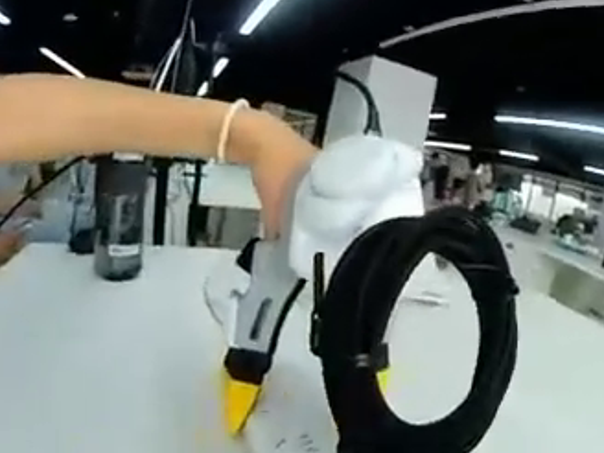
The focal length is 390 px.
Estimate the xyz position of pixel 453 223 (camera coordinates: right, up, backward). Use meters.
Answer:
(0.053, 0.002, -0.131)

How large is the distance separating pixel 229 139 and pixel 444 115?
17.840 feet

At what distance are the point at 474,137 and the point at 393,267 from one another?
17.832ft

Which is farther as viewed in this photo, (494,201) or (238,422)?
(494,201)

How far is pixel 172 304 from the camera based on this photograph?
446 mm

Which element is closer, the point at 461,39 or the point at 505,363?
the point at 505,363

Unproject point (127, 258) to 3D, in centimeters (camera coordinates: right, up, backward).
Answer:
(-23.7, -3.4, -49.3)

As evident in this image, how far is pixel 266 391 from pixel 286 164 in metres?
0.159

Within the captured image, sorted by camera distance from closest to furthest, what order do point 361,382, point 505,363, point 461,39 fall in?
point 361,382 < point 505,363 < point 461,39

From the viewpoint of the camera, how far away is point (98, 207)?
0.482m

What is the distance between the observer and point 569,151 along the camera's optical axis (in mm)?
4081

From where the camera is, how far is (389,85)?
4724 millimetres

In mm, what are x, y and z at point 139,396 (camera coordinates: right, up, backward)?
(-130, -124, -262)

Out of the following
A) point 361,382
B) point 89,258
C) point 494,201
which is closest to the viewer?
point 361,382

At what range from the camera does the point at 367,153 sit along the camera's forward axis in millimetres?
170

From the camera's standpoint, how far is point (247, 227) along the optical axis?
7.307 feet

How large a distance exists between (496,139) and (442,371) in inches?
202.53

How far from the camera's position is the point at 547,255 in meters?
2.317

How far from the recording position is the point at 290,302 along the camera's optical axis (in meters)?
0.228

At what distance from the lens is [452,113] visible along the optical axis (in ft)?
16.237

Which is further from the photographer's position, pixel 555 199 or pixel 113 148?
pixel 555 199

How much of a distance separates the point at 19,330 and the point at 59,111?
240 millimetres

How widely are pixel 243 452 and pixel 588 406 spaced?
39.0 centimetres
